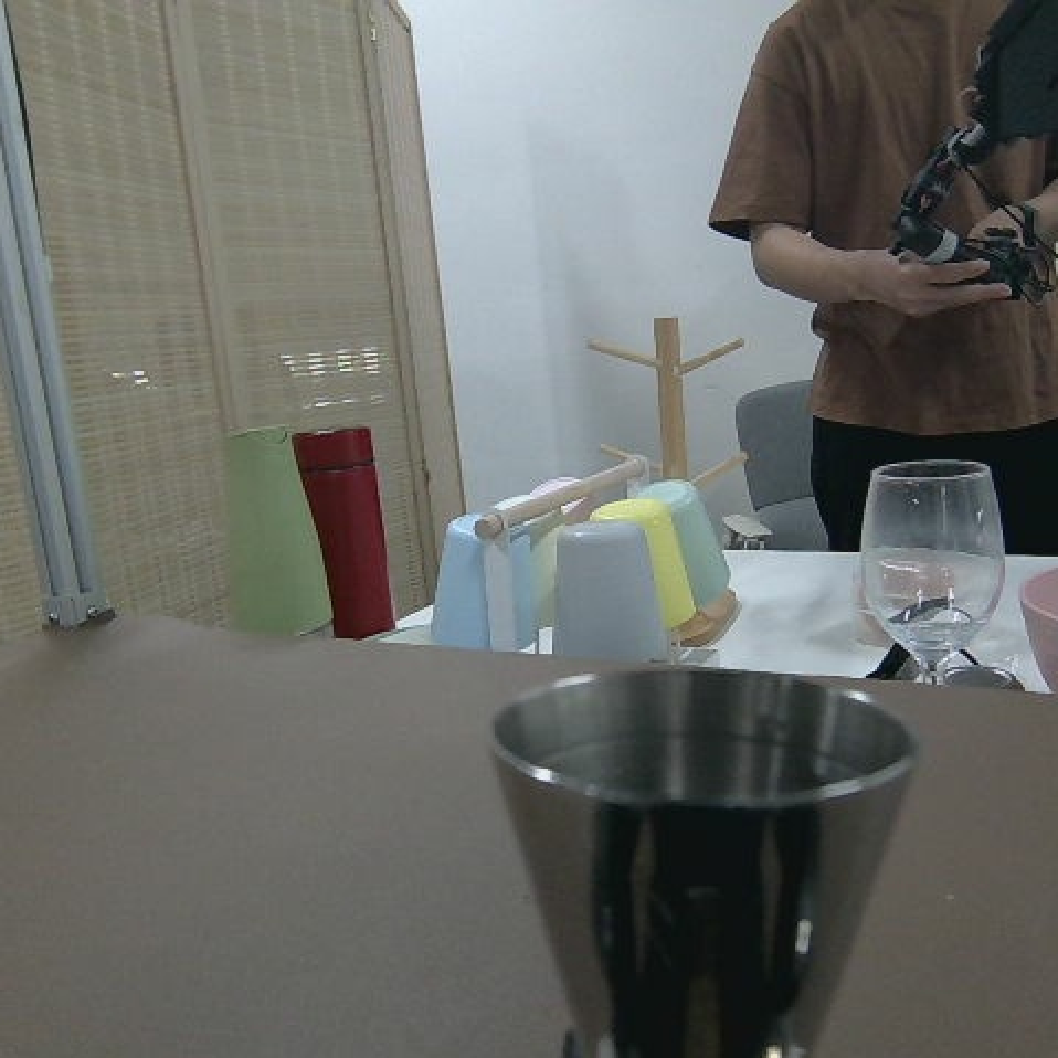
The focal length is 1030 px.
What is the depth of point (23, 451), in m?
0.71
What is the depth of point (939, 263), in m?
1.20
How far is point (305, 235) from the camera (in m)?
1.70
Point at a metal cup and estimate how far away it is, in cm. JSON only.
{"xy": [701, 811], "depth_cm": 11.5}
